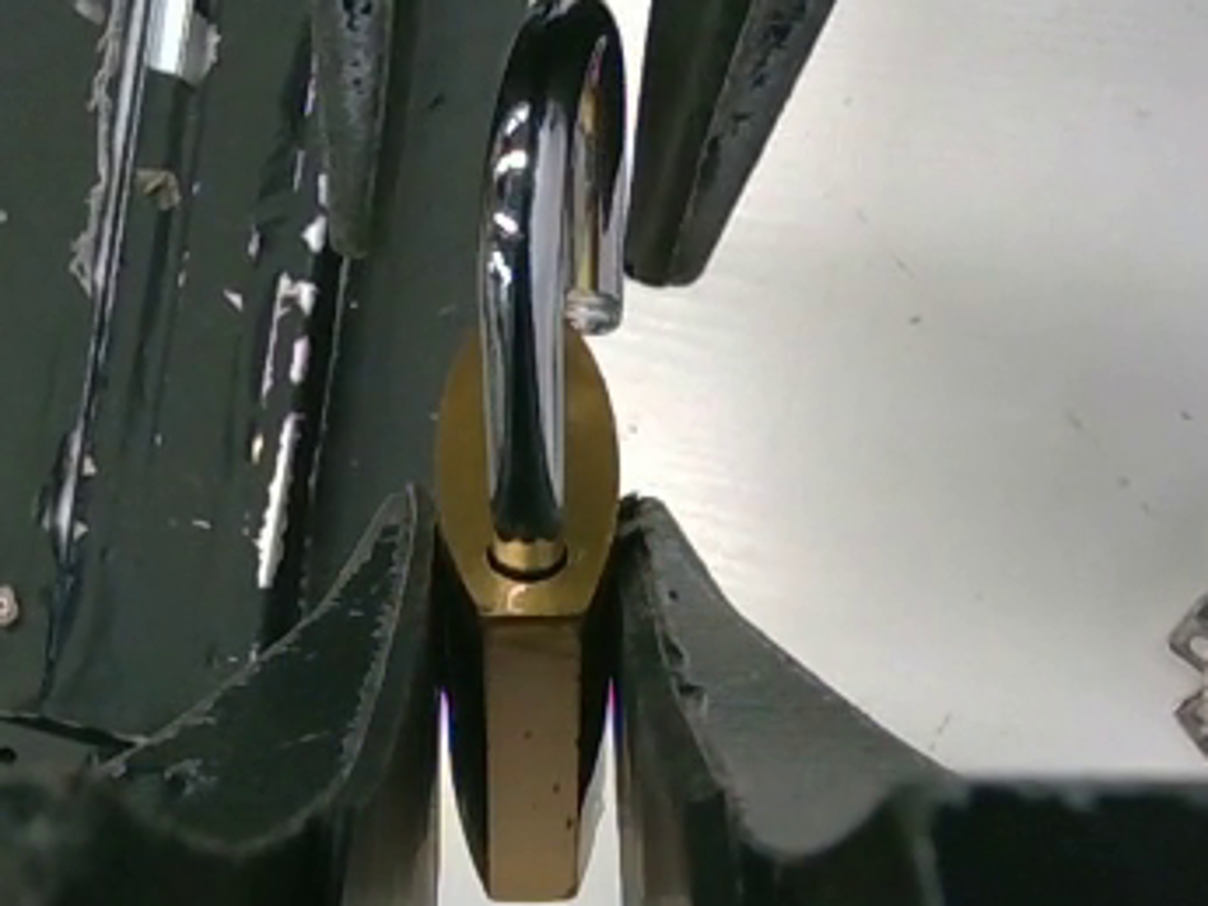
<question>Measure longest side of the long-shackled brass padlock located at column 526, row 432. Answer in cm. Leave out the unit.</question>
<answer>8.2</answer>
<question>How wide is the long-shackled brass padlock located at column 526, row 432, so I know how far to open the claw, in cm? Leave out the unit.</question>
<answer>1.6</answer>
